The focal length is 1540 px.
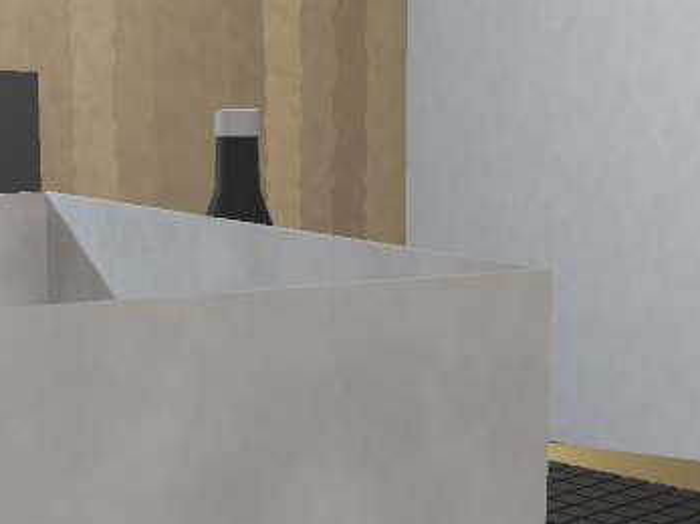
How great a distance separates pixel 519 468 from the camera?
2.128ft

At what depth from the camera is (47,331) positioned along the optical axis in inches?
21.03

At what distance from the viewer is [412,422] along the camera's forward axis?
2.028 ft

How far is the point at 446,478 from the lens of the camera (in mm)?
630

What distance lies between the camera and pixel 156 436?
22.04 inches

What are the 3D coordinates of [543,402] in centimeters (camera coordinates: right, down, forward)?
(8.1, 5.9, 65.2)

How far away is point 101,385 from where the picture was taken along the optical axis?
0.547 metres

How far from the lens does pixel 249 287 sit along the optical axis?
87.3cm

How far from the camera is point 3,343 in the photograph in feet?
1.726

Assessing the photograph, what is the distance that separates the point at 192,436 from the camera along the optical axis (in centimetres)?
56.7

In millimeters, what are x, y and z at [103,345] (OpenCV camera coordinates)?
(-88, 30, 546)
